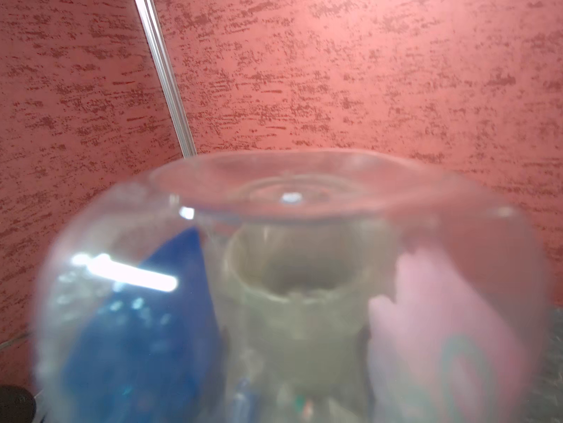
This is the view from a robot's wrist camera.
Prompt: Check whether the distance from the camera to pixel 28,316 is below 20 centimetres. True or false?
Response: false

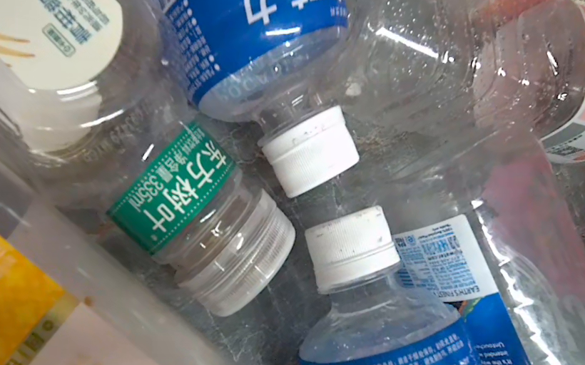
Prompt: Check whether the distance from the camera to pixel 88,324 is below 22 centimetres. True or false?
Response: true

